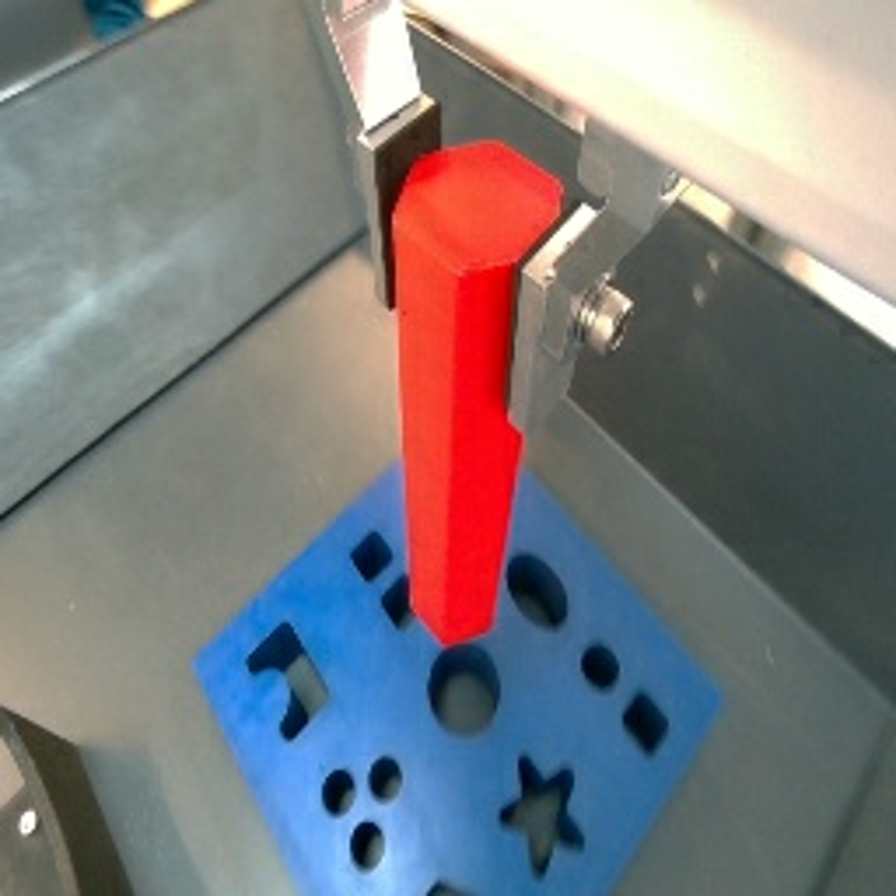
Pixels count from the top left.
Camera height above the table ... 38.3 centimetres.
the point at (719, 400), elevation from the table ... 8.2 centimetres.
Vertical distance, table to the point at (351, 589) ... 4.9 centimetres.
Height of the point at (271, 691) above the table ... 5.0 centimetres.
